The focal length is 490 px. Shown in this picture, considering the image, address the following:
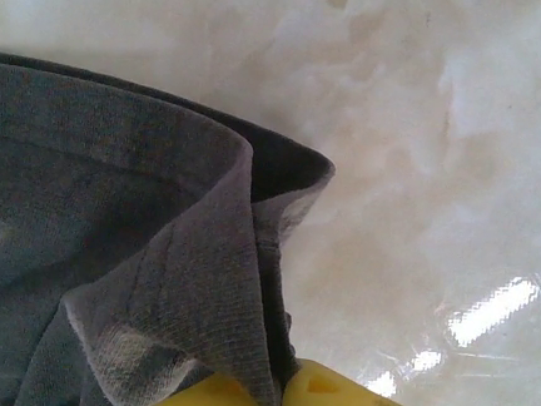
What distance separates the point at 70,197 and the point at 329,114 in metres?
0.09

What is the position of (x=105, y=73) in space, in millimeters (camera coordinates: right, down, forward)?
(-50, -39, 150)

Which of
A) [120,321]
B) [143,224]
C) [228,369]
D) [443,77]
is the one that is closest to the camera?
[228,369]

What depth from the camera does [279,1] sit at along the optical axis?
0.465 feet

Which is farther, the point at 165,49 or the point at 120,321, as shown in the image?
the point at 165,49

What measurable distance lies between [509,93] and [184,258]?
0.337ft

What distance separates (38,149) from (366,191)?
0.11 metres

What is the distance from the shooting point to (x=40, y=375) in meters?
0.17

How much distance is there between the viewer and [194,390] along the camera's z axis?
0.08 m

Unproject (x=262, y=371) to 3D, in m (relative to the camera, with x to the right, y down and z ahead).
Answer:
(-0.001, 0.028, 0.081)

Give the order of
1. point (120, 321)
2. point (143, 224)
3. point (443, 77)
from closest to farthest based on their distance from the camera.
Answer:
point (120, 321) → point (443, 77) → point (143, 224)

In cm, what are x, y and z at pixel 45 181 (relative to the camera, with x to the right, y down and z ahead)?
(-7.5, -0.7, 16.3)

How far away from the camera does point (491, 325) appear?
15.4 centimetres

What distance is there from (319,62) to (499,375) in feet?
0.37

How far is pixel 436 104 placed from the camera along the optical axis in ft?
0.47

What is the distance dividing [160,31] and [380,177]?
7.8cm

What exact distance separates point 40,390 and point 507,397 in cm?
15.8

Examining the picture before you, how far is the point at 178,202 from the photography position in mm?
161

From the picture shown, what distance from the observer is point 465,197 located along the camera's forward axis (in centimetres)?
14.7

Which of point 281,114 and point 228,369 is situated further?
point 281,114

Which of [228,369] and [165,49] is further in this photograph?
[165,49]

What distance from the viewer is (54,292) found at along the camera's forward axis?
170 mm

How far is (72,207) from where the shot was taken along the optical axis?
0.538ft
